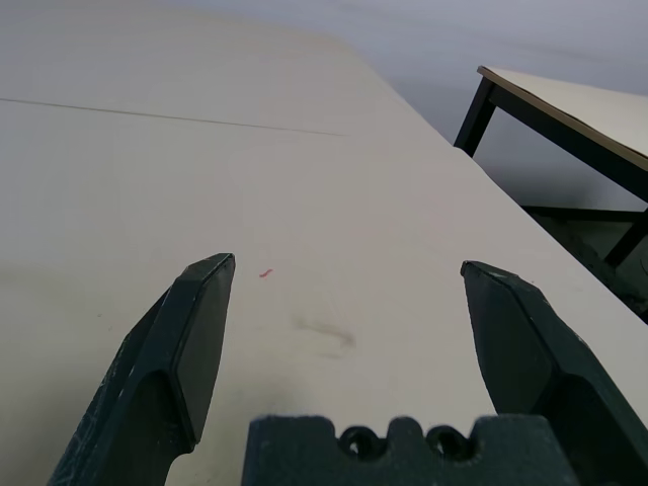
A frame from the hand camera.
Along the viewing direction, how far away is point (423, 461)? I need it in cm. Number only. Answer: 6.1
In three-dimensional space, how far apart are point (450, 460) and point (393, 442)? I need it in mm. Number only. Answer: 9
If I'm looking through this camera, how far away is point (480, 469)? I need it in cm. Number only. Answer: 6.0
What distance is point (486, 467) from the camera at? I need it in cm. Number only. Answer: 6.0
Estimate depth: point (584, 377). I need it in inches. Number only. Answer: 3.0
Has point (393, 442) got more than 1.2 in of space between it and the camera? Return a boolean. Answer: True
